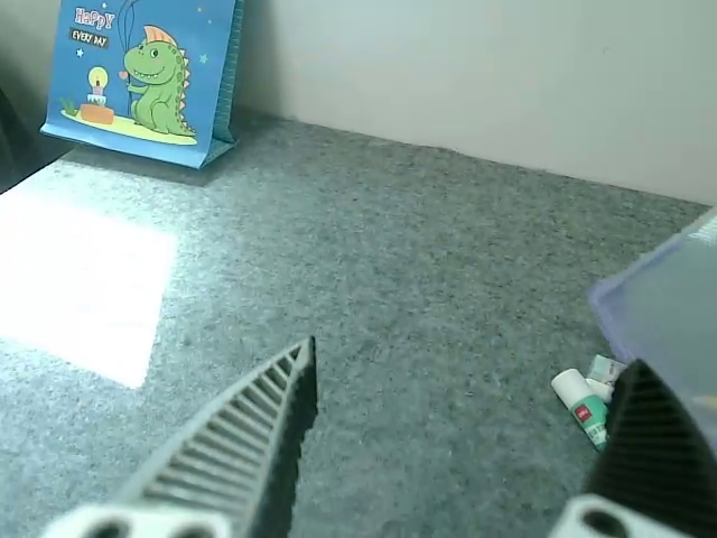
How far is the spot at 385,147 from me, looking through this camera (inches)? 22.2
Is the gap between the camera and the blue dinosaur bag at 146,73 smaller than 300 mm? no
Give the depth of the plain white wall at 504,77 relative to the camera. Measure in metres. 0.490
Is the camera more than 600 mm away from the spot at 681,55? no
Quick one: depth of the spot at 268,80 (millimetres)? 581
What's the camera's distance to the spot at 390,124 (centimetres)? 56.4
